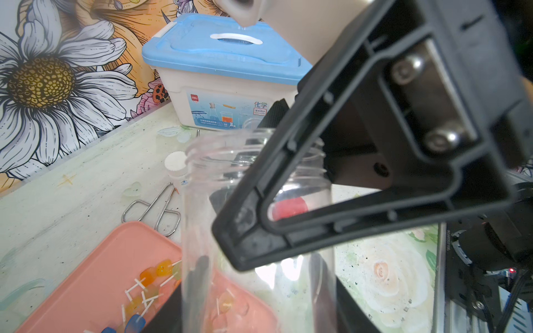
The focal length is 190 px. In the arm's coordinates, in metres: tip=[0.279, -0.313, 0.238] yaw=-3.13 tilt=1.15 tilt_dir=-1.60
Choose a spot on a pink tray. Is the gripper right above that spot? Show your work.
Pink tray: pixel (82, 305)
Where the gripper would land: (249, 302)
Offset right in the image: about -0.233 m
Offset up in the image: about -0.004 m
Image right, in the arm's axes = (cos(yaw), sin(yaw)) = (cos(-3.13), sin(-3.13)) = (-1.000, -0.012)
Image up, in the arm's axes = (-sin(yaw), cos(yaw)) = (0.012, -1.000)
Move = offset right * image right + offset up * image up = -0.233 * (-1.000, -0.012) + (-0.004) * (0.012, -1.000) = (0.233, 0.007) m
Target = tip + move = (0.279, -0.313) + (0.233, 0.007) = (0.512, -0.306) m
Length of the move = sqrt(0.233^2 + 0.007^2) = 0.233 m
Lined up (within 0.02 m)? 0.233 >= 0.02, so no
